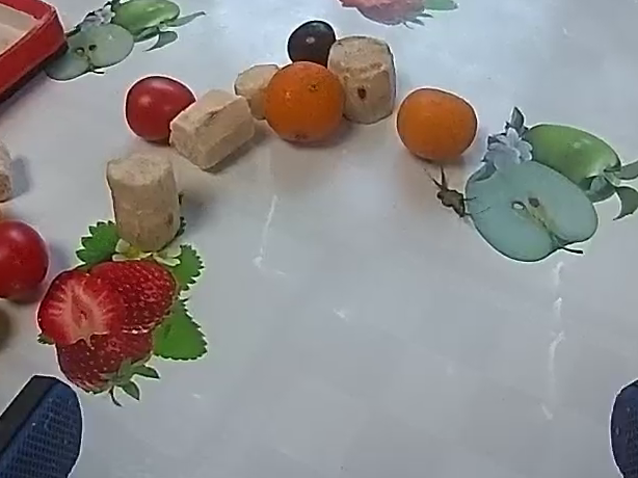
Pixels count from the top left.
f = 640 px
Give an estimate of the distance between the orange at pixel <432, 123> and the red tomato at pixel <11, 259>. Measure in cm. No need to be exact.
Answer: 18 cm
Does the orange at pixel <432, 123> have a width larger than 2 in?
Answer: No
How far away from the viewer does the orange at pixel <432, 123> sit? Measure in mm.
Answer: 274 mm
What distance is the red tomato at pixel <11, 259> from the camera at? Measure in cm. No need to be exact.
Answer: 23 cm
